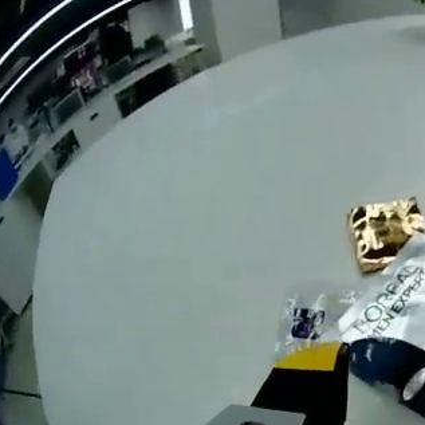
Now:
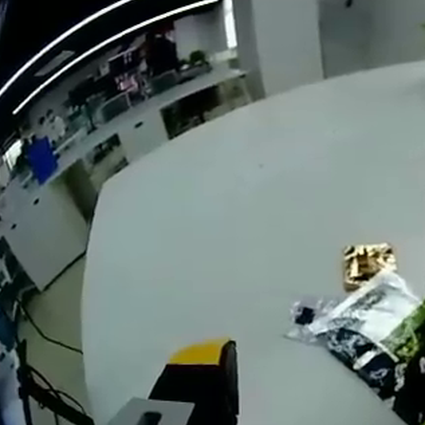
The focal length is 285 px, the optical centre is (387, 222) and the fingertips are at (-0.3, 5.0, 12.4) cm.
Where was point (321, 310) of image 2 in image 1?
[330, 311]
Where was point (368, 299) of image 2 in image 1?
[401, 284]
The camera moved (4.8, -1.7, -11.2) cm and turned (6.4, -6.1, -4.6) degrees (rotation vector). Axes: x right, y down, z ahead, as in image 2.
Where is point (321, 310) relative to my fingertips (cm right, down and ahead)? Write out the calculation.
Same point in image 1: (330, 311)
Lens distortion: too large to triangulate
Depth by eye: about 29.8 cm
Right of the camera: about -7.4 cm
Down from the camera: about 9.7 cm
From the fingertips = (right, down, depth) - fingertips = (-7.4, 9.7, 29.8) - (-0.3, 5.0, 12.4) = (-7.1, 4.7, 17.4) cm
Would closing now pinch that exact spot? no
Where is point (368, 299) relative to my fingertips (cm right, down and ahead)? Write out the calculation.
Same point in image 1: (401, 284)
Lens distortion: small
Without the rotation = (401, 284) rotated by (-6.4, 6.1, 4.6) degrees = (426, 321)
Parallax in x = 426 - 368 = 58 px
Pixels from centre = 426 - 387 = 39 px
Depth = (focal length * move right - pixels from centre * move ahead) / parallax = (285 * 4.8 - 39 * (-11.2)) / 58 = (1368 - (-436.8)) / 58 = 1804.8 / 58 = 31.1 cm
Right of the camera: about -2.2 cm
Down from the camera: about 8.7 cm
From the fingertips = (right, down, depth) - fingertips = (-2.2, 8.7, 31.1) - (-0.3, 5.0, 12.4) = (-1.9, 3.7, 18.7) cm
Would closing now pinch that exact spot? no
